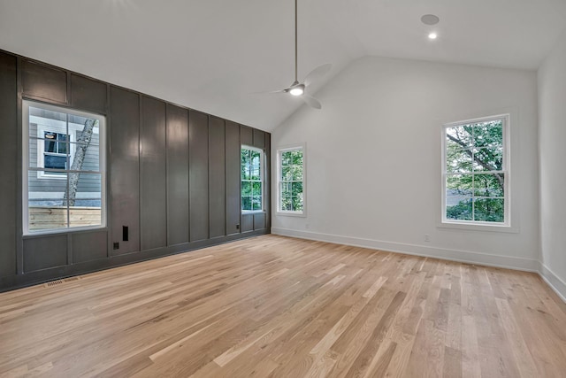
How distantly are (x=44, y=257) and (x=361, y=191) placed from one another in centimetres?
527

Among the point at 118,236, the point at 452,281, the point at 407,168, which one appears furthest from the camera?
the point at 407,168

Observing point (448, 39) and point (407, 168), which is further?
point (407, 168)

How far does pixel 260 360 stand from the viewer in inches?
67.9

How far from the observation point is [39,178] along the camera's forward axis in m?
3.35

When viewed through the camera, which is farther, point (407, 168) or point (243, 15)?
point (407, 168)

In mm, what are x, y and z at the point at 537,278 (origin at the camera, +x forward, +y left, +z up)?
(3375, -3452, -1213)

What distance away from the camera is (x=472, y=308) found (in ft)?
8.30

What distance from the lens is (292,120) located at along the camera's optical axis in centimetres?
640

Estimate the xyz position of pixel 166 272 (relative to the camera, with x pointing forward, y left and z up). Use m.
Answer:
(3.65, 1.71, -1.22)

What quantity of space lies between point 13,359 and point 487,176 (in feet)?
19.4

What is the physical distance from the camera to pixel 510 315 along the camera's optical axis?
238 centimetres

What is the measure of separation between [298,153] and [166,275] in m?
4.13

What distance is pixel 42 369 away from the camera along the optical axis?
164 cm

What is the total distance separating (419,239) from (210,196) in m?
4.25

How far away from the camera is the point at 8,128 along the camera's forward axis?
304 centimetres

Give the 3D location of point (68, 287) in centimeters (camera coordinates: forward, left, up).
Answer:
(308, 266, -122)

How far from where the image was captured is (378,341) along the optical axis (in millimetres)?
1959

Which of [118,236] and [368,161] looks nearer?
[118,236]

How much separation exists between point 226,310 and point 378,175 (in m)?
3.88

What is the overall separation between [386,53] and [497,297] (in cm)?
429

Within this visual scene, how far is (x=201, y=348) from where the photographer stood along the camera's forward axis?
186 cm

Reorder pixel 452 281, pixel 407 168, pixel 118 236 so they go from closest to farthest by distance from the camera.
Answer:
pixel 452 281
pixel 118 236
pixel 407 168
